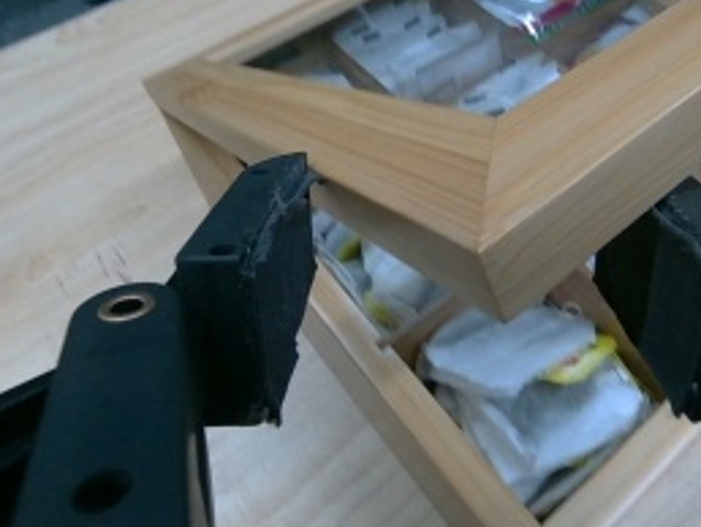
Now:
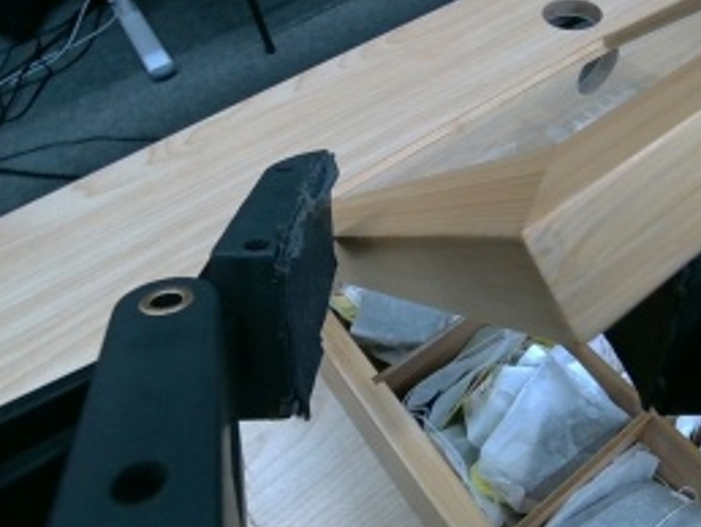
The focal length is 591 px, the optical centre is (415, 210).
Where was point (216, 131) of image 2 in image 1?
[131, 12]
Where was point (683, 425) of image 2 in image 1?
hidden
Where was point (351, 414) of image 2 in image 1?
hidden
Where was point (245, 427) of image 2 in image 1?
hidden
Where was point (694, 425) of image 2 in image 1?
hidden
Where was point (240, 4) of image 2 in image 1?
out of view
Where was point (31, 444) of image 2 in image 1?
on the gripper
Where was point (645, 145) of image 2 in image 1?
moved
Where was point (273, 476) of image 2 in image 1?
hidden
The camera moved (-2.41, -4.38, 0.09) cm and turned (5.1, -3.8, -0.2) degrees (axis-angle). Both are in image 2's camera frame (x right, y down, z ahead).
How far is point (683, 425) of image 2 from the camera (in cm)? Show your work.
In image 1: hidden, so can't triangulate
Depth ≈ 19.9 cm
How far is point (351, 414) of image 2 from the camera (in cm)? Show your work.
In image 1: hidden, so can't triangulate
Depth ≈ 27.3 cm
